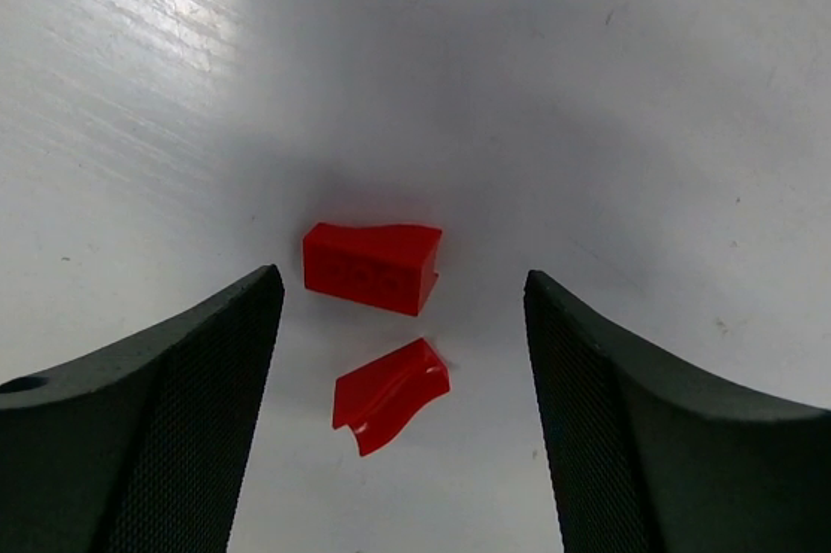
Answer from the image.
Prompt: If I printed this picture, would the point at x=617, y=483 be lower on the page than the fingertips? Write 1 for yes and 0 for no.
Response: 1

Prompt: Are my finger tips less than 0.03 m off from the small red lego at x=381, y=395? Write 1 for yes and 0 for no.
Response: 0

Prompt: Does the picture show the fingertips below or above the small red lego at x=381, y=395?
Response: above

